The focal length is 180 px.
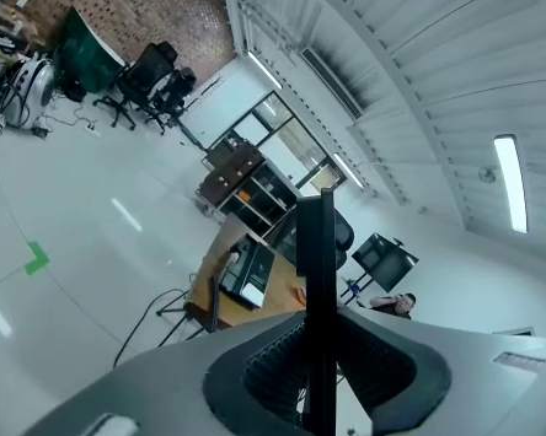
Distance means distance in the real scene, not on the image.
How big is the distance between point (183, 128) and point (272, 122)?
2095 mm

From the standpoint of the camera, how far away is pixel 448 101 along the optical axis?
1.123 meters

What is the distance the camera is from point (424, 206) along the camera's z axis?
2.751 m

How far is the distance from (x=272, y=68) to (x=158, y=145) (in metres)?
3.049

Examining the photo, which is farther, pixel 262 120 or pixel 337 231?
pixel 262 120

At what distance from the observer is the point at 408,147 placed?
2.142 m

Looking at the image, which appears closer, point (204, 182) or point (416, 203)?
point (204, 182)

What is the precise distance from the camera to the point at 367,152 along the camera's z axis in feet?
10.058

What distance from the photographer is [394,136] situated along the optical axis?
2.259m

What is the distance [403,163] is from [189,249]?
316.7 centimetres

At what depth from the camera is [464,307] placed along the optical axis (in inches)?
52.39

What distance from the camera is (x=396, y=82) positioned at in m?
1.357

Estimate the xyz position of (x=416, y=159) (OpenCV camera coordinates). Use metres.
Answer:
(2.097, -0.887, 2.150)

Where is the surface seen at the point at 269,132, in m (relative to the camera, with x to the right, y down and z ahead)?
(-0.119, -1.936, 3.979)

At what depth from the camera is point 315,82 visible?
2.420 m

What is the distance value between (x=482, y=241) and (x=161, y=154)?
4682 mm

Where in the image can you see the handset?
(315, 310)
